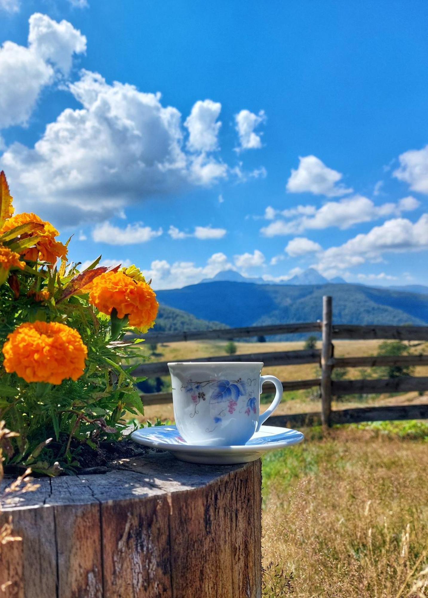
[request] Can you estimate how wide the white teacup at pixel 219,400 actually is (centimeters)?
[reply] About 9.3 cm across.
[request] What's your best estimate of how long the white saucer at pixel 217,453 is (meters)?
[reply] It measures roughly 0.147 m.
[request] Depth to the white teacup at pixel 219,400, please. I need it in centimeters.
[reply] The depth is 62.9 cm.
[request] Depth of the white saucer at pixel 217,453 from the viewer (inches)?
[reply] Roughly 24.6 in.
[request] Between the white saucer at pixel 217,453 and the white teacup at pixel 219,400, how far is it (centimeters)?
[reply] Around 4.4 cm, point to point.
